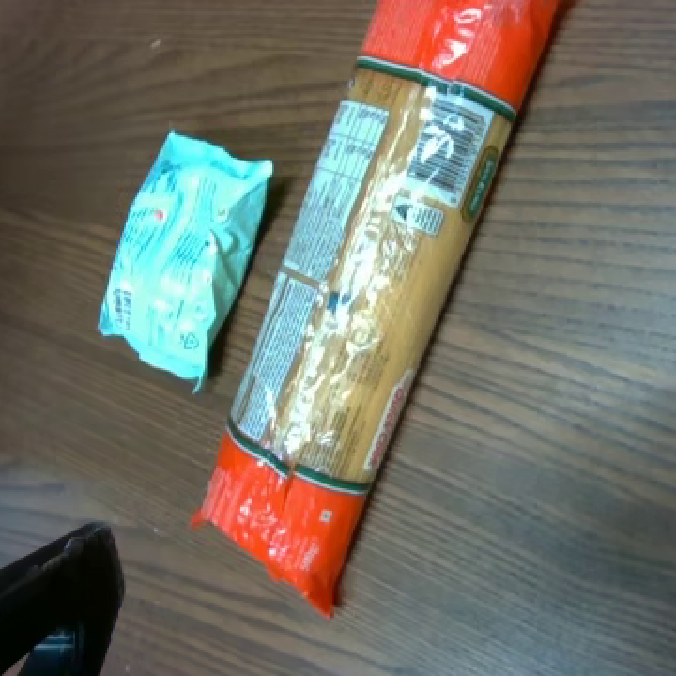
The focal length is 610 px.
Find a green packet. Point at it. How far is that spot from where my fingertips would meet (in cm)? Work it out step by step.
Where the fingertips would meet: pixel (409, 559), depth ≈ 9.5 cm
Green packet: pixel (184, 250), depth ≈ 32.6 cm
Forward = object depth − fingertip depth = 32.6 − 9.5 = 23.1 cm
Right of the fingertips ≈ -12.1 cm
Down from the fingertips ≈ -8.0 cm
Distance = √(forward² + right² + down²) = √(23.1² + (-12.1)² + (-8.0)²) = 27.3 cm
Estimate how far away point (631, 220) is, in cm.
25.8
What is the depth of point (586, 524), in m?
0.256
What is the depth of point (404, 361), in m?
0.273
